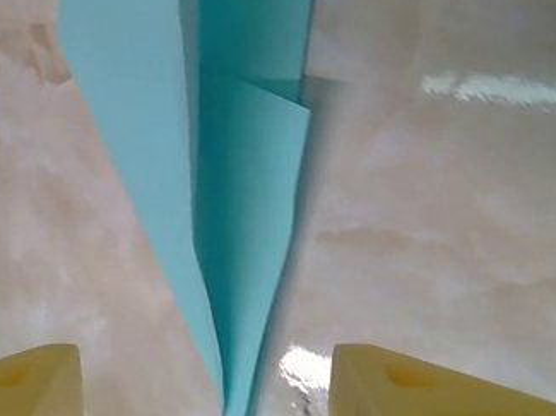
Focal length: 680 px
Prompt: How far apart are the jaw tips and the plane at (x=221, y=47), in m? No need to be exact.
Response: 0.10 meters

